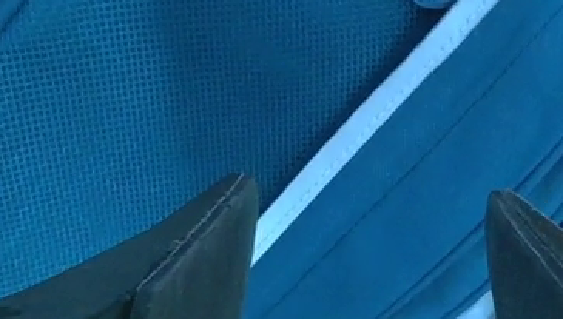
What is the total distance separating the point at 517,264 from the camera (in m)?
0.109

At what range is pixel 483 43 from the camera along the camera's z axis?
0.192m

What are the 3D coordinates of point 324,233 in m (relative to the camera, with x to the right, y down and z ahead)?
(0.015, 0.025, 0.226)

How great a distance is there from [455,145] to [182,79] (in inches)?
3.46

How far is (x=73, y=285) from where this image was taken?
0.091m

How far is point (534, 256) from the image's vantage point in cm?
9.7

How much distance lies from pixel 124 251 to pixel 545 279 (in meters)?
0.061

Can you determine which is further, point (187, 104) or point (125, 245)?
point (187, 104)

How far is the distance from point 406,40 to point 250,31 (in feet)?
0.153

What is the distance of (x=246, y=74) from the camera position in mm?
202

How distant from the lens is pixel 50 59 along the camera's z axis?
0.647ft

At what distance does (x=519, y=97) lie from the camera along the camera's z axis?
203 mm

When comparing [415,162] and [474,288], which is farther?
[474,288]

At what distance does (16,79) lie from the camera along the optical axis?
0.652ft

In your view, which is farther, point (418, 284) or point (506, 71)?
point (418, 284)

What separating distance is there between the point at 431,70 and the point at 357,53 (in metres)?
0.023

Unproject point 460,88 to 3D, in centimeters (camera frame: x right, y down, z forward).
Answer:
(5.6, -2.2, 20.0)

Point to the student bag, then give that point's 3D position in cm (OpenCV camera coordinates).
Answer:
(216, 30), at (-1.8, -3.8, 19.5)
